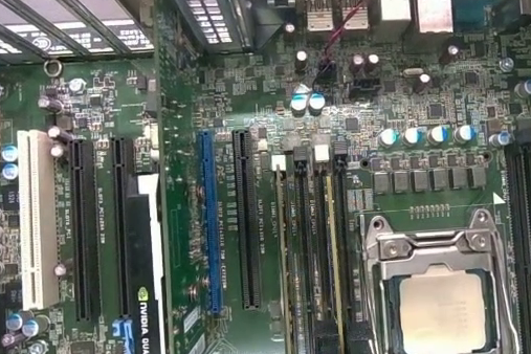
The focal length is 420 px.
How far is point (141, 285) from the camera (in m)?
0.144
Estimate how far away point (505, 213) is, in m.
0.223
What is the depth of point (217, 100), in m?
0.218
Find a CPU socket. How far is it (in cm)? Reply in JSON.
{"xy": [435, 313], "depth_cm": 21.0}
